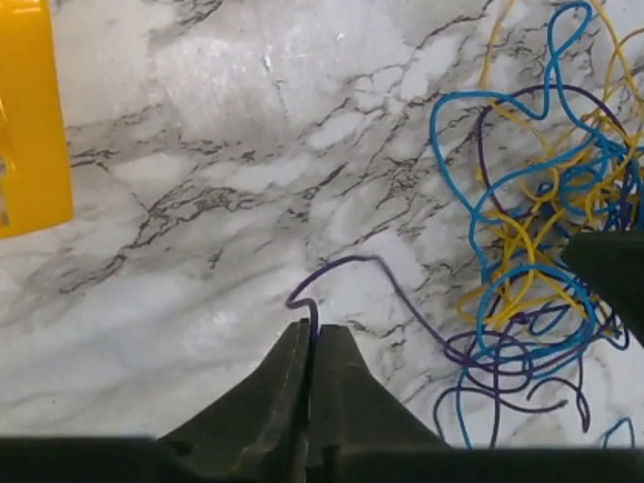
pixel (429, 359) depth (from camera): 251 millimetres
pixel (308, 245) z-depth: 219 millimetres
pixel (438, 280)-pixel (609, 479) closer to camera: Pixel (609, 479)
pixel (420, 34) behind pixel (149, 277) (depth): 38 millimetres
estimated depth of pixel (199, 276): 202 millimetres
